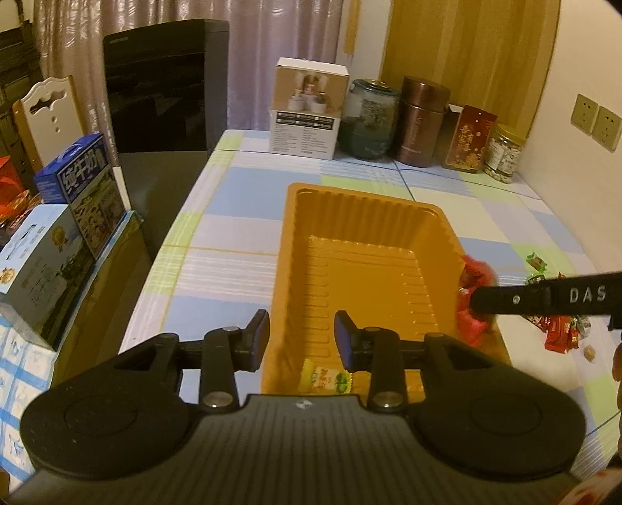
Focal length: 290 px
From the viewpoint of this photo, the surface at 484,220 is 18.9 inches away.
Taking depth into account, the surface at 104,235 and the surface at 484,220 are 36.5 inches apart.
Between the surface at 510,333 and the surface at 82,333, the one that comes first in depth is the surface at 510,333.
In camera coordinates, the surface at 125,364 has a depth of 2.8 inches.
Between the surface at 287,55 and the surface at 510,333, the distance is 56.3 inches.
